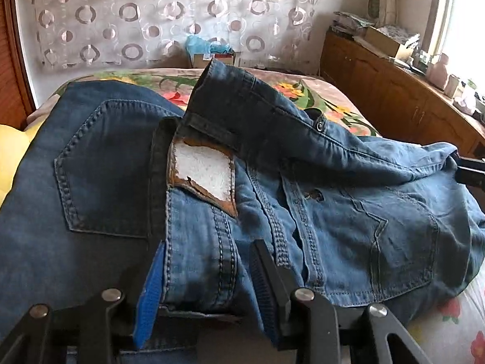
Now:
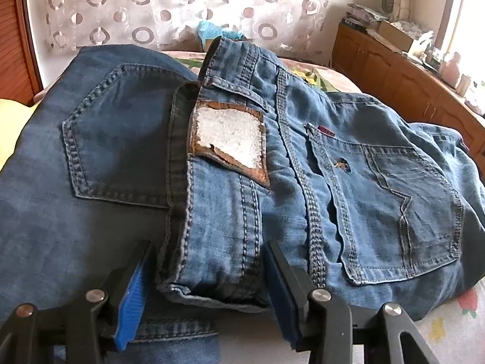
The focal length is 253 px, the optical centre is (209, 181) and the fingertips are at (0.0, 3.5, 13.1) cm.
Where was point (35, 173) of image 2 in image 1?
[33, 209]
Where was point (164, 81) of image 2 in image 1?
[146, 116]
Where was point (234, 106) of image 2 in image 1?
[208, 144]
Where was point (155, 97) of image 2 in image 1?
[137, 133]
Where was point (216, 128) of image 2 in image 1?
[191, 163]
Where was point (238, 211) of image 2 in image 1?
[213, 235]
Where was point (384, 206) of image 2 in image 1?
[357, 232]
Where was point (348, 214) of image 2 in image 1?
[316, 244]
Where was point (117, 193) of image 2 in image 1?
[105, 226]
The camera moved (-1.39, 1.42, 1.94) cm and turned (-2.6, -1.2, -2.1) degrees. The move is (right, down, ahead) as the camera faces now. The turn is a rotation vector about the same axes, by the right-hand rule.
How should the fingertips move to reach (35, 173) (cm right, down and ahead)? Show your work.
In image 1: (33, 209)
Lens distortion: too large to triangulate
Depth ≈ 14.2 cm
Right of the camera ≈ -11.8 cm
Down from the camera ≈ -0.5 cm
From the fingertips = (right, down, depth) - fingertips = (-11.8, -0.5, 14.2) - (0.0, 3.5, 13.1) = (-11.8, -4.0, 1.1) cm
Between the fingers? no
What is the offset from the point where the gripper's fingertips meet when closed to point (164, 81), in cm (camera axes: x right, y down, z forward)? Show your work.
In image 1: (146, 116)
Lens distortion: too large to triangulate
Depth ≈ 20.8 cm
Right of the camera ≈ -4.0 cm
Down from the camera ≈ -8.8 cm
From the fingertips = (right, down, depth) - fingertips = (-4.0, -8.8, 20.8) - (0.0, 3.5, 13.1) = (-4.0, -12.3, 7.7) cm
Between the fingers? no
